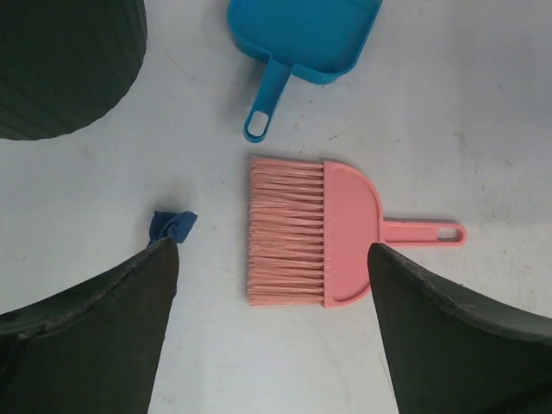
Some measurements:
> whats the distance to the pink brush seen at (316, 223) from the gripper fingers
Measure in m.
0.161 metres
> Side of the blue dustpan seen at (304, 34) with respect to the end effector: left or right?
right
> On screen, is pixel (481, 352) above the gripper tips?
no
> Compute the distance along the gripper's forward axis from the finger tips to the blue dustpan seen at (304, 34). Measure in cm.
24.7 centimetres
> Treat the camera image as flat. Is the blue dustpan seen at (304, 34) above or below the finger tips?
above
